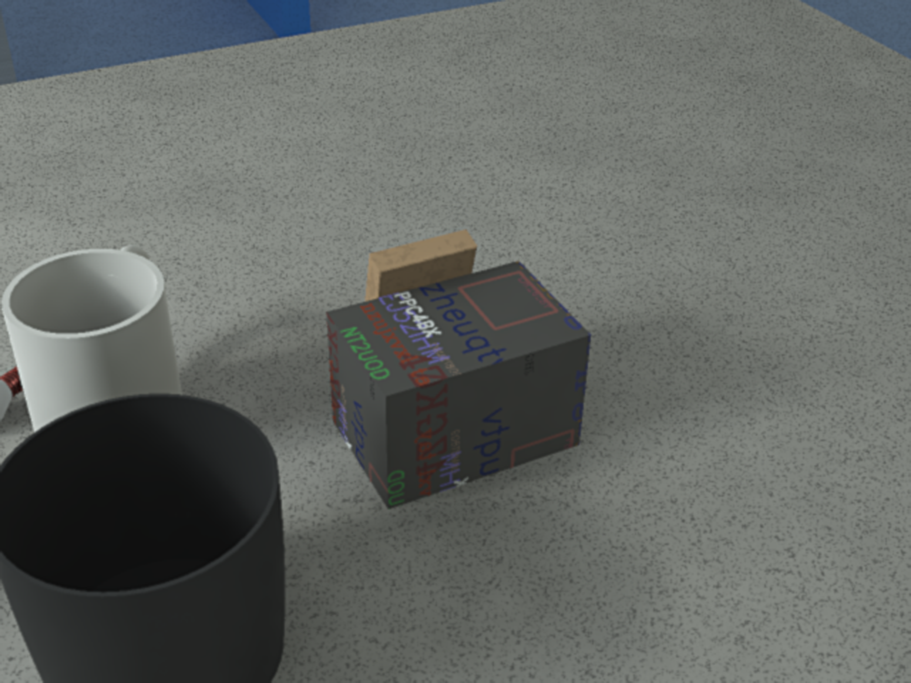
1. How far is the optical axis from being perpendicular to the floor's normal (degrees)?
37
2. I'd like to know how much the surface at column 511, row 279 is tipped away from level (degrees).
0
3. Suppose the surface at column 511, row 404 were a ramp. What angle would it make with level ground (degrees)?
90
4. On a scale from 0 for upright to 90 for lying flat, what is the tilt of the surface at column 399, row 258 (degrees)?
75
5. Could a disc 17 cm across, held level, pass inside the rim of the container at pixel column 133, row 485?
Nope
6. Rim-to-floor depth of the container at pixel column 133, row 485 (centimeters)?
8
